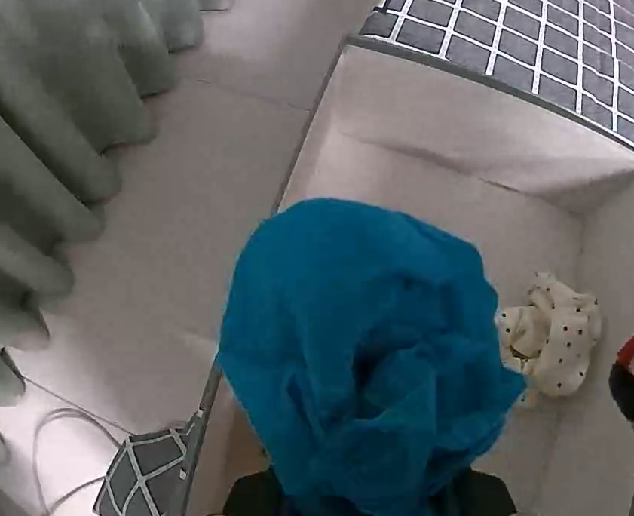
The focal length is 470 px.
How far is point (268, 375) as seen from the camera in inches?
2.89

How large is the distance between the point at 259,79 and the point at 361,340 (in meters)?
1.050

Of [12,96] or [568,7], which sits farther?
[12,96]

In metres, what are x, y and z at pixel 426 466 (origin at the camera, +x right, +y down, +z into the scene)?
(0.019, 0.036, 0.073)

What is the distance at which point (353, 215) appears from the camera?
7.6cm

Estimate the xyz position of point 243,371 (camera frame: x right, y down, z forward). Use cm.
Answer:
(-1.2, 1.9, 7.5)

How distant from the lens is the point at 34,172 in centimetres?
64.0

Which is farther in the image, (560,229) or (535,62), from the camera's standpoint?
(535,62)

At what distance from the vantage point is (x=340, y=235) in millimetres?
73

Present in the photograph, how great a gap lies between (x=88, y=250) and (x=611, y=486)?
0.943 metres

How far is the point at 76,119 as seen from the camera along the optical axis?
2.462 ft

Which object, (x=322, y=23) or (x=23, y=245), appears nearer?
(x=23, y=245)

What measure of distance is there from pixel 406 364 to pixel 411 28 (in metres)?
0.369

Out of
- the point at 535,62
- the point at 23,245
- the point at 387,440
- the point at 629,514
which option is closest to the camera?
the point at 387,440

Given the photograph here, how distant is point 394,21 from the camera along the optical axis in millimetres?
364

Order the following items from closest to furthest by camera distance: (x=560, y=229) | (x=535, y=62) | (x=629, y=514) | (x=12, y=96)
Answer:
1. (x=629, y=514)
2. (x=560, y=229)
3. (x=535, y=62)
4. (x=12, y=96)

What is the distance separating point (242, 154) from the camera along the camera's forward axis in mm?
951

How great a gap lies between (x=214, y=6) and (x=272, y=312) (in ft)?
3.972

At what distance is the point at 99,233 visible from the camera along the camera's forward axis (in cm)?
88.2

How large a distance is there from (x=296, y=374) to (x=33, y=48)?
0.735 meters

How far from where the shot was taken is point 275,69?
103.1 cm

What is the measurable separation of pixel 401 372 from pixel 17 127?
2.379ft

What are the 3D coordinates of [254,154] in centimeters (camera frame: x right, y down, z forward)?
(-13.3, -21.8, 95.0)
